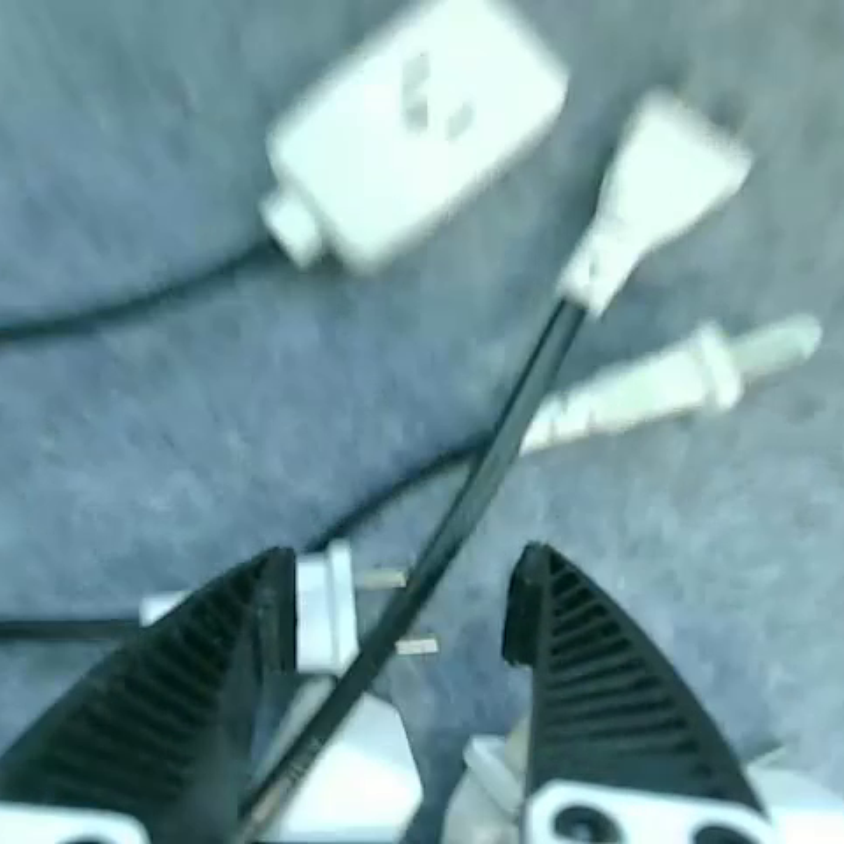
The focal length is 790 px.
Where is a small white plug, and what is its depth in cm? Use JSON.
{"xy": [677, 166], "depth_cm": 15.4}
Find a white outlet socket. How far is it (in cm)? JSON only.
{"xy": [447, 95], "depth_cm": 14.3}
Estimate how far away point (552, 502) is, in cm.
16.0
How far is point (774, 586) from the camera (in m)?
0.159
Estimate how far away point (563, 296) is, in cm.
16.0
